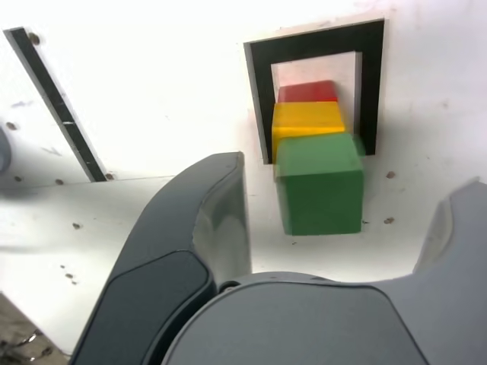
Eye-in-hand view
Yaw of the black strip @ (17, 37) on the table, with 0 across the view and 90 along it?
78 degrees
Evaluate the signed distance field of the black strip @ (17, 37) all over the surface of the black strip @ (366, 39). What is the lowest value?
0.170 m
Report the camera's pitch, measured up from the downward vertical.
36 degrees
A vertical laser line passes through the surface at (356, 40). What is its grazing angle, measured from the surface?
89 degrees
